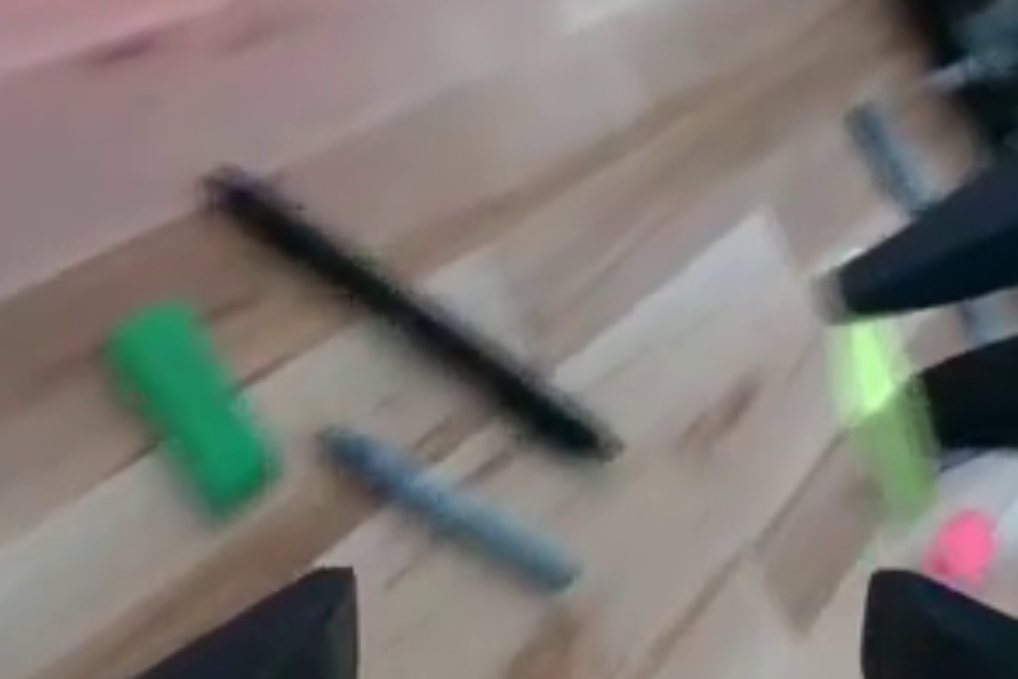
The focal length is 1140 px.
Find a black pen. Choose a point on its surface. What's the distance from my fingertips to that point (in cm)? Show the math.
Where the fingertips would meet: pixel (633, 628), depth ≈ 11.0 cm
Black pen: pixel (564, 425), depth ≈ 33.7 cm
Ahead = object depth - fingertip depth = 33.7 - 11.0 = 22.7 cm
Right of the fingertips ≈ 0.1 cm
Down from the fingertips ≈ -2.1 cm
Total distance = sqrt(ahead^2 + right^2 + down^2) = sqrt(22.7^2 + 0.1^2 + (-2.1)^2) = 22.8 cm
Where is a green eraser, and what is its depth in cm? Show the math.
Position in the image: (176, 383)
Opposite edges: (134, 315), (246, 501)
Size in the image = sqrt((246 - 134)^2 + (501 - 315)^2) = 217 px
Actual size ≈ 5.0 cm
Depth = focal length * actual size / size in the image = 1140 * 5.0 / 217 = 26.3 cm
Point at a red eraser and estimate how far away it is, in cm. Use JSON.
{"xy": [960, 547], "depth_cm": 47.8}
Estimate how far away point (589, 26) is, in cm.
38.9
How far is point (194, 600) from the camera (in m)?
0.259
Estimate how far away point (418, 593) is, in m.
0.299
